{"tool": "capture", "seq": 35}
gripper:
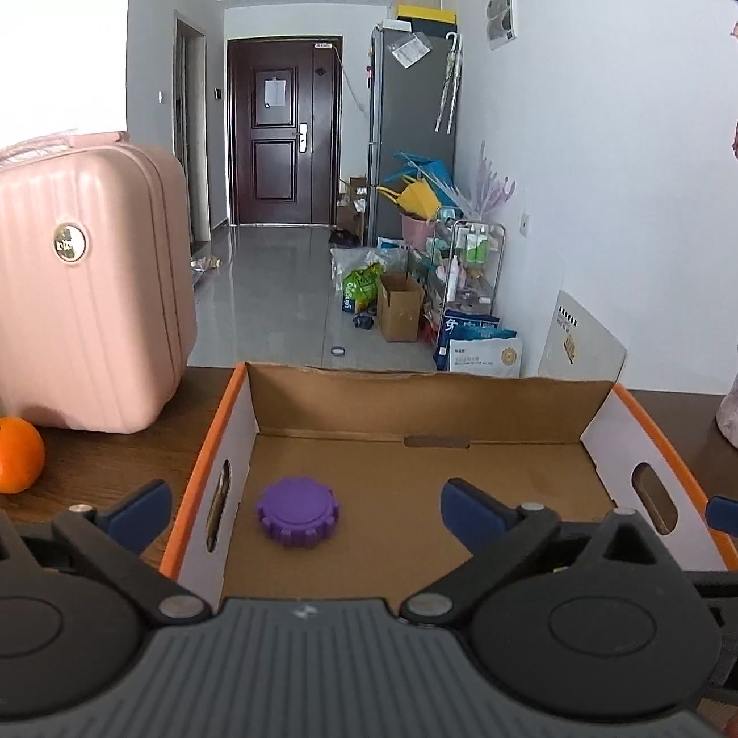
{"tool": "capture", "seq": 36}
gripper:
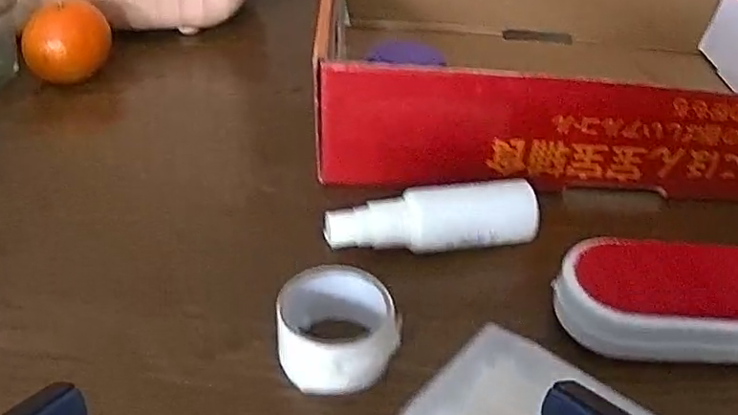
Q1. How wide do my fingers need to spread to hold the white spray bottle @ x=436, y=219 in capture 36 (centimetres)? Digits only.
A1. 3.0

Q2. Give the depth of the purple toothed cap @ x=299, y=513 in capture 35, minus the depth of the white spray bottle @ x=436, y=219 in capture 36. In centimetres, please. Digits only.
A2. -5.2

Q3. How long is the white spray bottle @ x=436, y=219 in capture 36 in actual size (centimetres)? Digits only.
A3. 9.9

